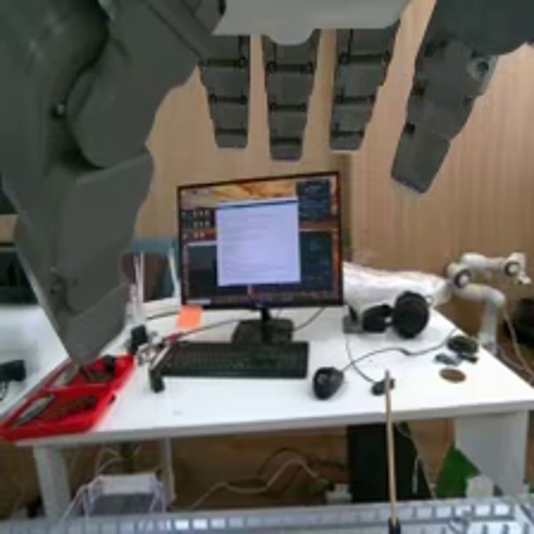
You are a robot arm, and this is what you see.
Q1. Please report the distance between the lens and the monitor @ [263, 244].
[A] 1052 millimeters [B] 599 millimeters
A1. A

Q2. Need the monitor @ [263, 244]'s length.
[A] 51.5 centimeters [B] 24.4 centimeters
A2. A

